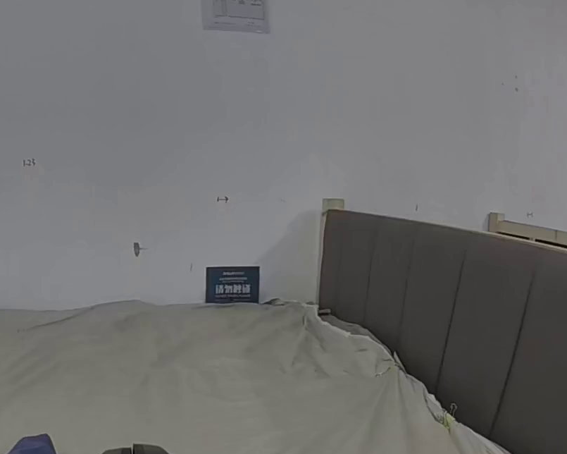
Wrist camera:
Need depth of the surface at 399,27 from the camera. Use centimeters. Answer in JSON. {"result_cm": 141.2}
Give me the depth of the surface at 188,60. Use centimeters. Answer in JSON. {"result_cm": 116.9}
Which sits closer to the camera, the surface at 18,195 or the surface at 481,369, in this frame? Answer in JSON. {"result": "surface at 481,369"}
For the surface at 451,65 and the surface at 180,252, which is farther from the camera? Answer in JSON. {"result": "surface at 451,65"}
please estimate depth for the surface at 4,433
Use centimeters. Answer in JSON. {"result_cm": 41.6}
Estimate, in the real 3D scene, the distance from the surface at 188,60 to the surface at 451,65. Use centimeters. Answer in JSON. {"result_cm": 103.7}
